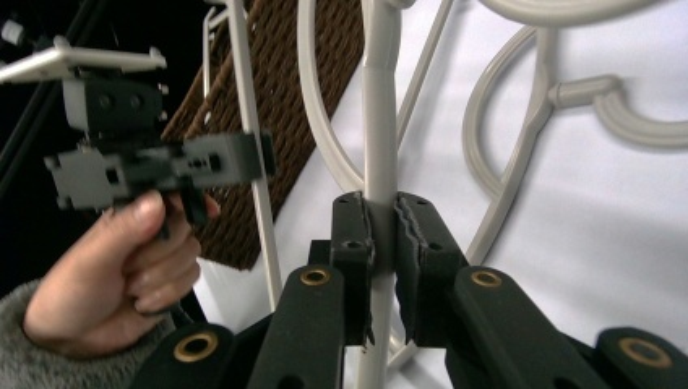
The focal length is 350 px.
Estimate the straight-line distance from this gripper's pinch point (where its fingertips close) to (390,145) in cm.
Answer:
2.7

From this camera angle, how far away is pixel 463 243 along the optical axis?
0.202m

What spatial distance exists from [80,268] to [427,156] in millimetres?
234

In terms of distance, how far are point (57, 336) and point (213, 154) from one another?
17.8 cm

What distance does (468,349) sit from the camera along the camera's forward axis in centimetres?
6.2

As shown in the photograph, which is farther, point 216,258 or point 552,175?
point 216,258

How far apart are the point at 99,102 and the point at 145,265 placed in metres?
0.105

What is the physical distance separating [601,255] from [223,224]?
12.74 inches

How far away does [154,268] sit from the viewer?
9.15 inches

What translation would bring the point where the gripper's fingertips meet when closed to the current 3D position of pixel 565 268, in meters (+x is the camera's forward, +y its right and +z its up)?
(0.045, 0.091, -0.027)

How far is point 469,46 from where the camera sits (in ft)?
0.862

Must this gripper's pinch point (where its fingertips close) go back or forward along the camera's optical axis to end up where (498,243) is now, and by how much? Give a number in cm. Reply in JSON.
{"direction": "forward", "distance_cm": 7.3}

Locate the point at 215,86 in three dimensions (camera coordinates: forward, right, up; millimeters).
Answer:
(332, -121, 102)

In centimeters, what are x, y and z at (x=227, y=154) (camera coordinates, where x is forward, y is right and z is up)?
(16.4, -5.4, 1.8)

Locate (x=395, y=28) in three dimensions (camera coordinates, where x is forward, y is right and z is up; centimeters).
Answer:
(9.2, 1.4, 4.4)

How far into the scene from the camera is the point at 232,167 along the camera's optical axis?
0.166 metres

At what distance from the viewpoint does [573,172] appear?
0.558 ft

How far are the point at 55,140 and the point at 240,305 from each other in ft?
2.741

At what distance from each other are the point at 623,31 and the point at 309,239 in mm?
264

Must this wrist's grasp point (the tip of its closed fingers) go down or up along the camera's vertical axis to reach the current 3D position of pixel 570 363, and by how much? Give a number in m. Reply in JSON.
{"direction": "down", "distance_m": 0.016}

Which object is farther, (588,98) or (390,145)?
(588,98)

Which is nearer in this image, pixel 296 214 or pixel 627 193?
pixel 627 193

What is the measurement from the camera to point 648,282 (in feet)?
0.438

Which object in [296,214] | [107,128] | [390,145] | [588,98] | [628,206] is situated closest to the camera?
[390,145]

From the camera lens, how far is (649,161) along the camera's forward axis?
148 mm

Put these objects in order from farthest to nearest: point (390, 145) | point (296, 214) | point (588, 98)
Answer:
point (296, 214) > point (588, 98) > point (390, 145)

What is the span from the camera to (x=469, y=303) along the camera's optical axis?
0.202ft
